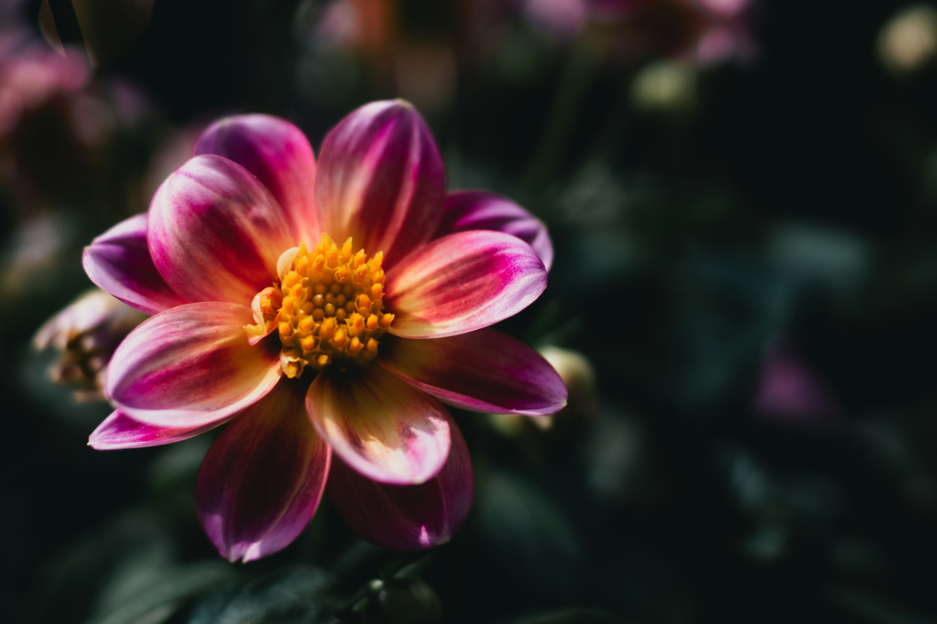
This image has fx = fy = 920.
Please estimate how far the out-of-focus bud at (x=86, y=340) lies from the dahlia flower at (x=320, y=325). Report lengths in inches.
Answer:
1.7
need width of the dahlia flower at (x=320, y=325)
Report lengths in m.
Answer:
0.080
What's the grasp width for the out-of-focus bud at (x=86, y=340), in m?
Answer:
0.018
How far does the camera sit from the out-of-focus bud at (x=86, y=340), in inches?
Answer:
6.3
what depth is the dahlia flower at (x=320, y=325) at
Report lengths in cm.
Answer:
15.3
